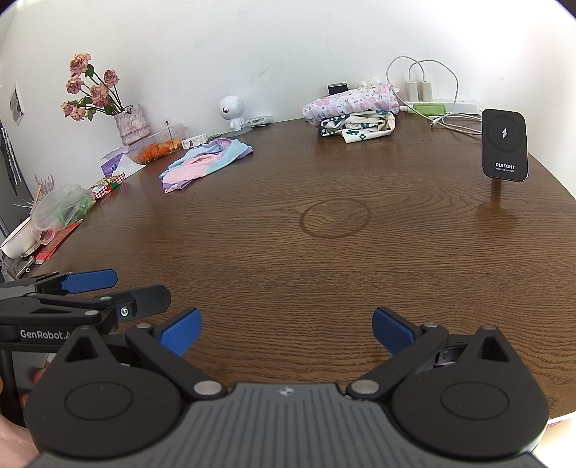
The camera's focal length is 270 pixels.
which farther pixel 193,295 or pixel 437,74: pixel 437,74
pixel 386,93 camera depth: 43.8 cm
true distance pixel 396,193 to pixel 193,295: 25.0 cm
